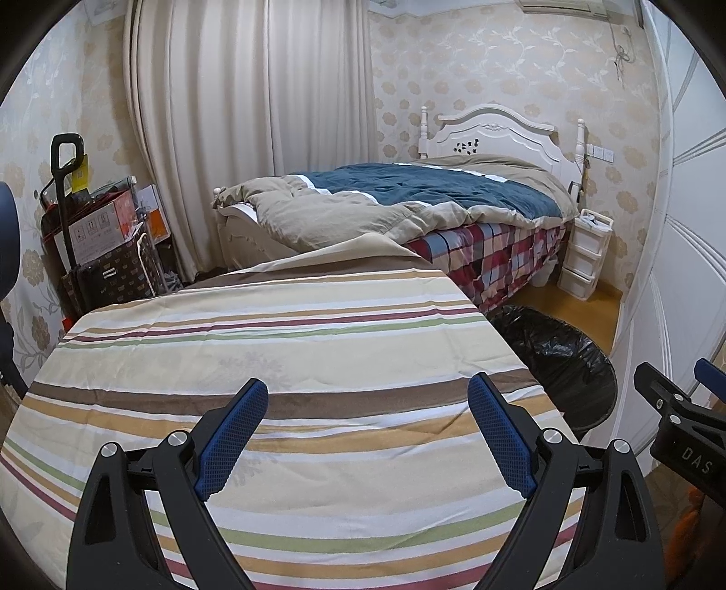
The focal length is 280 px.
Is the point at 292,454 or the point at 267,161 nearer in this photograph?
the point at 292,454

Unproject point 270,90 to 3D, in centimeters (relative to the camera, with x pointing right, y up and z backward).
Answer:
(-67.6, 154.2, -147.0)

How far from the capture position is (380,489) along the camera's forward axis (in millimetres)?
172

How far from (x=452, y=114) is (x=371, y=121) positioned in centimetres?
76.6

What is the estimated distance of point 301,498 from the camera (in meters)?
0.16

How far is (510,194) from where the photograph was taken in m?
1.08

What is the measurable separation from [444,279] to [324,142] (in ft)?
6.89

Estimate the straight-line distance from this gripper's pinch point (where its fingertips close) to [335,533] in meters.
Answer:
0.12

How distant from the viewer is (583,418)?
0.31 m

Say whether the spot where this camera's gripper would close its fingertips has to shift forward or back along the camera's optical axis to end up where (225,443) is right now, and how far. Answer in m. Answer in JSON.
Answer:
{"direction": "back", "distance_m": 0.057}

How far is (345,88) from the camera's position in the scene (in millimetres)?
1859

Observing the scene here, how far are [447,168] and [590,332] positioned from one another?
1481 millimetres

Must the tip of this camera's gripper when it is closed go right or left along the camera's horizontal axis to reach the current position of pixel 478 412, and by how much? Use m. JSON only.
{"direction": "right", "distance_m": 0.045}

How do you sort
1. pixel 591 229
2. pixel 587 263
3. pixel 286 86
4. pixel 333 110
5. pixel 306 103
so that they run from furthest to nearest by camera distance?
1. pixel 333 110
2. pixel 306 103
3. pixel 286 86
4. pixel 587 263
5. pixel 591 229

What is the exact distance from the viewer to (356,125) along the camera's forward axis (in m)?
2.11

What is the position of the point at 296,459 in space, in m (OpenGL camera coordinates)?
(-0.055, -0.123, -0.193)

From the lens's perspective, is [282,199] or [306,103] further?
[306,103]

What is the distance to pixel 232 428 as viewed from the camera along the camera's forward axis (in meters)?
0.08

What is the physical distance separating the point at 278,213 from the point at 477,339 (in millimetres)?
628

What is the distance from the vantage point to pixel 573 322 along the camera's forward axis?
129.5 centimetres

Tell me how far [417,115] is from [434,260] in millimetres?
2377

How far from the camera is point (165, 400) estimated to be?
23.1 cm

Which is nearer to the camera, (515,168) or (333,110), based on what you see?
(515,168)

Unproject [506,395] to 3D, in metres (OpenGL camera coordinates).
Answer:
(0.138, -0.088, -0.235)

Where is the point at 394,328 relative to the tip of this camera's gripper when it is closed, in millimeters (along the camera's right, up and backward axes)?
(37, 6, -204)

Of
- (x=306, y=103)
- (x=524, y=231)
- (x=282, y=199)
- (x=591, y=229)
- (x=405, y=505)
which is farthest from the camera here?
(x=306, y=103)

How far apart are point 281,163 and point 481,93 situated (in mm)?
1785
